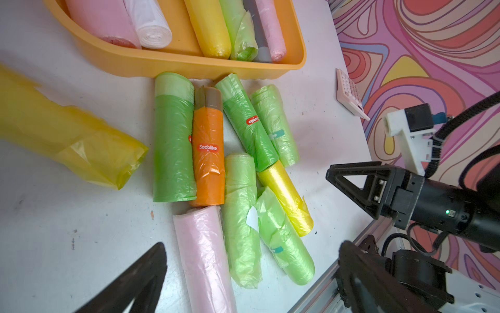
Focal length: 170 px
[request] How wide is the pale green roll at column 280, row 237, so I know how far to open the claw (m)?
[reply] Probably around 0.048 m.
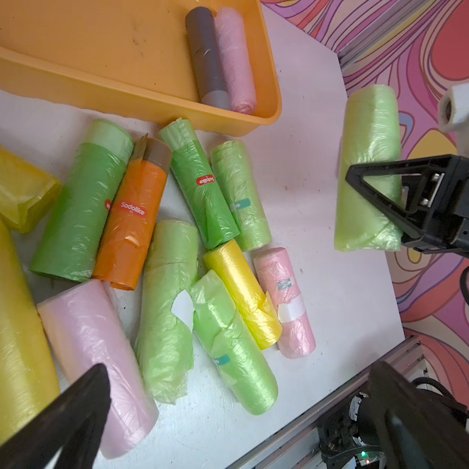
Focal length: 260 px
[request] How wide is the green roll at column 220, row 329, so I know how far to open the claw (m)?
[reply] Probably around 0.049 m.
